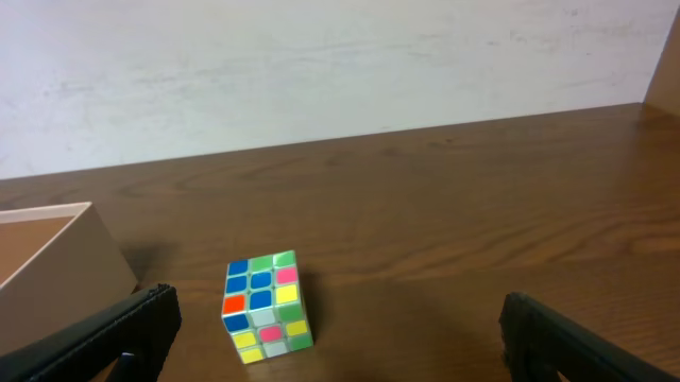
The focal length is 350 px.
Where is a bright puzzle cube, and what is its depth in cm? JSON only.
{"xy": [262, 308], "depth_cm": 23.9}
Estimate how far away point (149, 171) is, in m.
0.586
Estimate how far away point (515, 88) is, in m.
0.578
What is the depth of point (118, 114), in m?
0.566
